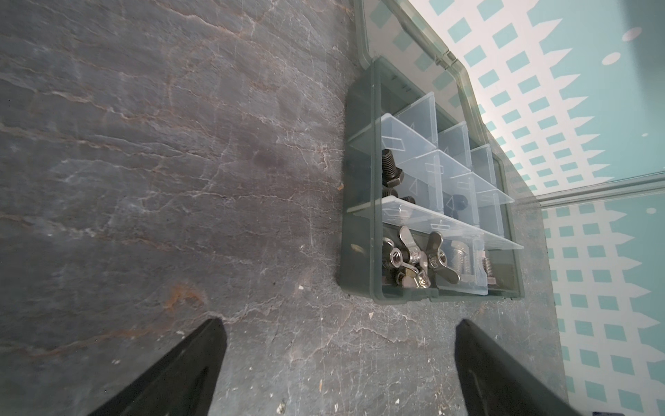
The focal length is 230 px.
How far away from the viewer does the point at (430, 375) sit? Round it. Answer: 24cm.
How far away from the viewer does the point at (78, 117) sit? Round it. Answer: 12cm.
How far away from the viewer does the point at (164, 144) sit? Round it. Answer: 14cm.
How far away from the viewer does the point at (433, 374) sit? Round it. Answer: 25cm.
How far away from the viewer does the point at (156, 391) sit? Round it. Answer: 7cm.
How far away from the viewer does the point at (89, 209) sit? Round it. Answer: 11cm.
